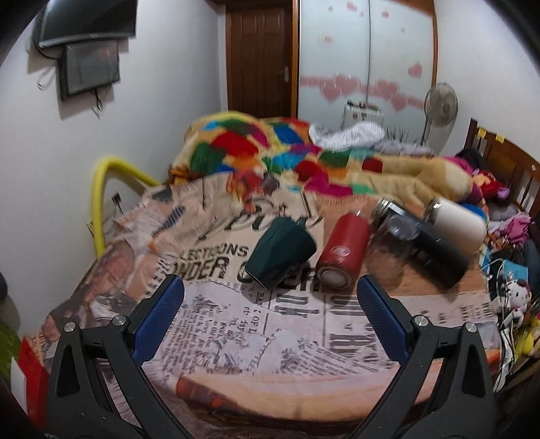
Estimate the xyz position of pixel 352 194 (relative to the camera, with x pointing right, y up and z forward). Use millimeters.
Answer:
(260, 75, 621)

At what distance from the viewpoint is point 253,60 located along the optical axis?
211.3cm

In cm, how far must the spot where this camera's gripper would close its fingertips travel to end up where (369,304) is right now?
6.5

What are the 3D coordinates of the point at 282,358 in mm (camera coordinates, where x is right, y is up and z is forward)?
(15, -165, 203)

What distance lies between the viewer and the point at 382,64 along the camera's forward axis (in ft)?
4.667

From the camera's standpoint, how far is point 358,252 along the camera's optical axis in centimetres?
25.7

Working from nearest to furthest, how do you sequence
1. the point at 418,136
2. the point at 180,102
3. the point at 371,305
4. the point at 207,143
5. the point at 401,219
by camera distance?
the point at 371,305
the point at 401,219
the point at 207,143
the point at 180,102
the point at 418,136

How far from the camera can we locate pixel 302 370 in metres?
0.189

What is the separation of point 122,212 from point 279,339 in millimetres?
1346

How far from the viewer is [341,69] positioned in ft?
5.185

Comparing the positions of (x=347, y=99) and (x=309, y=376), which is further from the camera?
(x=347, y=99)

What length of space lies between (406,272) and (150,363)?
410mm

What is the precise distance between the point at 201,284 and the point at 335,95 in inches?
83.72

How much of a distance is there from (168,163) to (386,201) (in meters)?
1.745

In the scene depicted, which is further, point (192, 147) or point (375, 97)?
point (375, 97)

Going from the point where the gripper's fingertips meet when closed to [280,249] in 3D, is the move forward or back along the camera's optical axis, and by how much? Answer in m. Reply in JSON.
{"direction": "forward", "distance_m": 0.130}

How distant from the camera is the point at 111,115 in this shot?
0.864 m

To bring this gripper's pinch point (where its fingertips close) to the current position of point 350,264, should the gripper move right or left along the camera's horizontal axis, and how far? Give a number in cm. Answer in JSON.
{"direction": "right", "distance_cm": 9.9}

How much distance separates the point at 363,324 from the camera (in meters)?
0.227

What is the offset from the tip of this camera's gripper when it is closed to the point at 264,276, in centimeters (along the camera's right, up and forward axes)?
(-0.7, -4.0, 12.5)

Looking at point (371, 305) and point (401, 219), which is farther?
point (401, 219)

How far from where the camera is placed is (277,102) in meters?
2.427

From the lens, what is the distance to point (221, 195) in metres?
0.597

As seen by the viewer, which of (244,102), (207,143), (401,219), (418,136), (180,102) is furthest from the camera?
(244,102)

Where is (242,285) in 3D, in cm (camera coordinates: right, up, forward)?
(-4.0, -9.8, 28.6)

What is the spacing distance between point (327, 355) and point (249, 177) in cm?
47.8

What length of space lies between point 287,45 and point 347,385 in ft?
9.579
